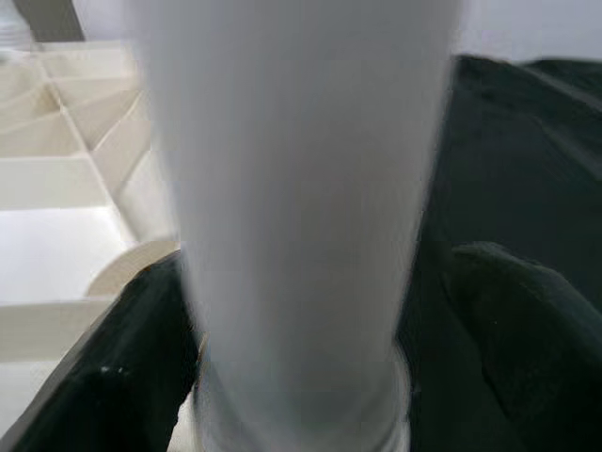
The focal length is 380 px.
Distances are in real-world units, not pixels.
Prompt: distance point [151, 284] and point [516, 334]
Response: roughly 6.8 cm

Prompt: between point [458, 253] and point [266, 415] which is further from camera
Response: point [458, 253]

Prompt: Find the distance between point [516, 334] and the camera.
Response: roughly 7.0 cm

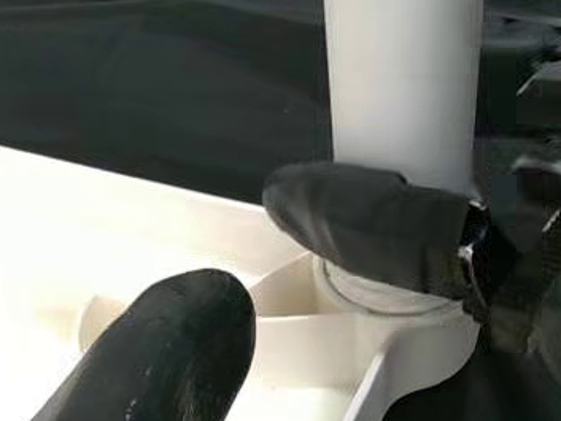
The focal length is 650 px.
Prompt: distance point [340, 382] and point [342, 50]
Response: roughly 9.4 cm

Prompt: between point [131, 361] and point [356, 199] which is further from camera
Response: point [356, 199]

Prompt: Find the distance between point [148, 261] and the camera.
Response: roughly 22.5 cm

